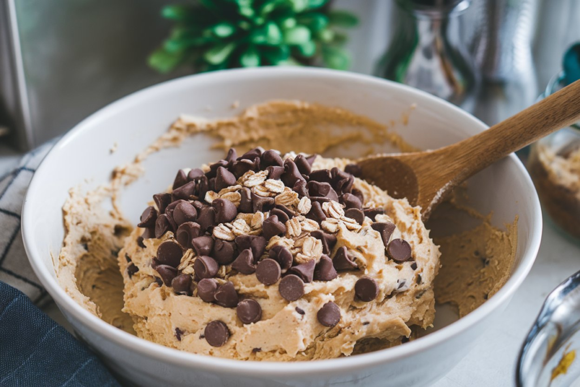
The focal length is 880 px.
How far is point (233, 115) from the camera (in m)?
0.55
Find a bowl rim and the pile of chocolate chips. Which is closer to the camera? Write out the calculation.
Bowl rim: at (268, 366), depth ≈ 36.9 cm
Pile of chocolate chips: at (252, 247), depth ≈ 43.1 cm
Depths: 36.9 < 43.1
Closer to the camera: bowl rim
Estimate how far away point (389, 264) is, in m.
0.44
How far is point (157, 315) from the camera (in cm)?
43.5
